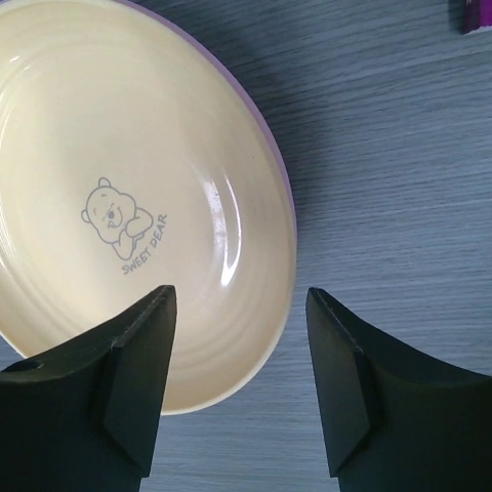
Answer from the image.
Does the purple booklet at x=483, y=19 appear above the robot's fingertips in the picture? Yes.
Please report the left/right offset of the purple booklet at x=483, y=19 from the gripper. Something like 3.4 inches to the right.
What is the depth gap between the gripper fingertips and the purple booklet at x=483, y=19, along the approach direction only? The purple booklet at x=483, y=19 is 2.7 inches ahead.
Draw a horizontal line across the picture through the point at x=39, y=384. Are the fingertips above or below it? The fingertips appear above the point at x=39, y=384 in the picture.
